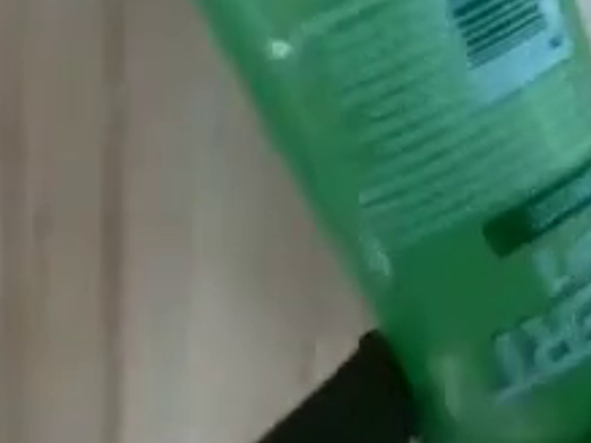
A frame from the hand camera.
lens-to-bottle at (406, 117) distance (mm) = 85
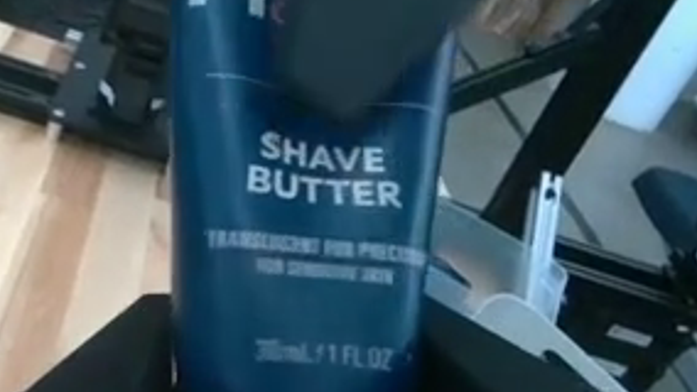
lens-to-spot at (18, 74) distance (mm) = 677
